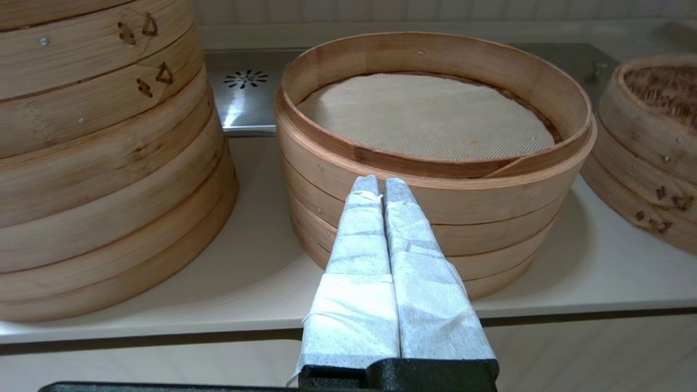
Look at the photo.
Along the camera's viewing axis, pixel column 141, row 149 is 25.7 cm out.
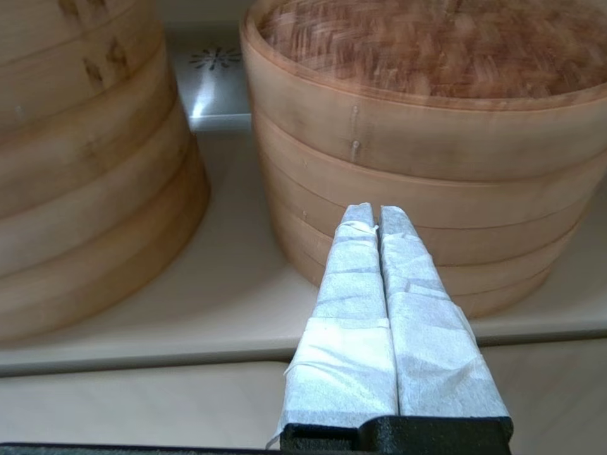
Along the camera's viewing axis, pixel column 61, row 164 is 25.6 cm out.
